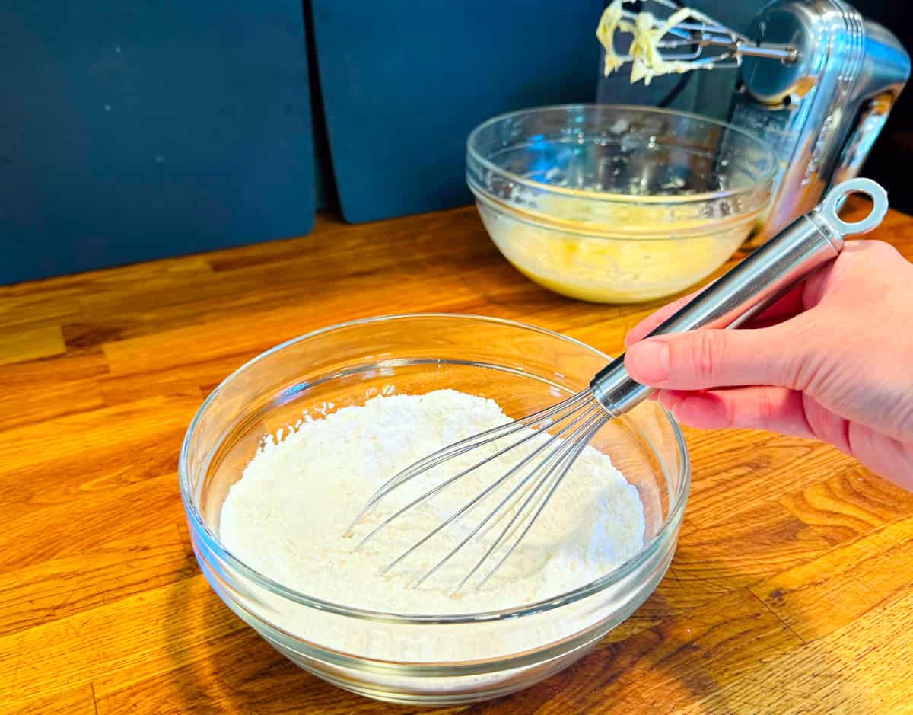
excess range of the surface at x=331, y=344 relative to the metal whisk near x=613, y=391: 102 millimeters
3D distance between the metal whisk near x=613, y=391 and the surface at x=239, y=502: 160 millimeters
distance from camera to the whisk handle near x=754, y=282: 389 millimeters
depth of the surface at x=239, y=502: 444 millimeters
